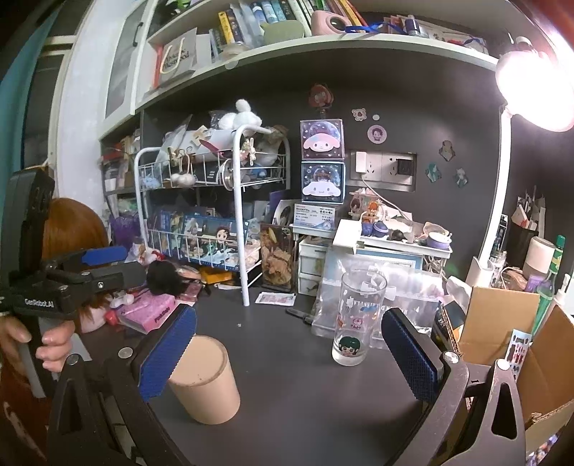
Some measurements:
* **nearer the camera, the surface at x=389, y=282 or the surface at x=403, y=141:** the surface at x=389, y=282
* **distance from the surface at x=389, y=282 to the surface at x=433, y=199:** 11 inches
* **straight-line distance the surface at x=403, y=141 to the surface at x=433, y=253:** 12 inches
* **sensor-to-surface at x=323, y=129 distance:** 16 inches
* **the surface at x=306, y=300 compared to the surface at x=203, y=176, nearer:** the surface at x=203, y=176
* **nearest pick (the surface at x=433, y=199, the surface at x=433, y=253):** the surface at x=433, y=253
